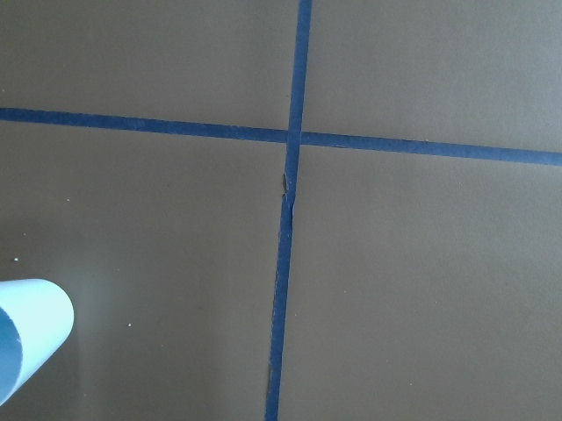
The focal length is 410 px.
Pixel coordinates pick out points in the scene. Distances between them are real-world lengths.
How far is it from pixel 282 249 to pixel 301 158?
0.072 meters

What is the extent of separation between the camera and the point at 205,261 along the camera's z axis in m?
0.314

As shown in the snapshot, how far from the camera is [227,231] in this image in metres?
0.314

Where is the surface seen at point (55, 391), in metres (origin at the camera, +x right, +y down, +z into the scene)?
(-0.176, 0.142, 0.314)

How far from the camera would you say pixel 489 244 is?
0.320 meters

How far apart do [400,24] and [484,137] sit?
0.109 metres

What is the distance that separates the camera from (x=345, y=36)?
1.021 ft

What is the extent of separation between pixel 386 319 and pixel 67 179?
0.884 feet

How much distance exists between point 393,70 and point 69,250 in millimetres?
285

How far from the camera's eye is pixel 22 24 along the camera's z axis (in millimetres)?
304

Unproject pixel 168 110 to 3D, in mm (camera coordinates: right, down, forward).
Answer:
(-87, -76, 309)

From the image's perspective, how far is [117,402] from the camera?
31.5cm

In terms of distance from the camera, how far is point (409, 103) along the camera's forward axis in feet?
1.032

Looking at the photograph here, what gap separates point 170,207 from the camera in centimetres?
31.2

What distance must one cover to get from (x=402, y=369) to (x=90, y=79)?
0.330m

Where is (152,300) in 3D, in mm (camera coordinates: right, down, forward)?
(-100, 71, 314)

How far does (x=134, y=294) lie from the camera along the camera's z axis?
0.313 metres

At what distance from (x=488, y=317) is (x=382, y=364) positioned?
9.2cm
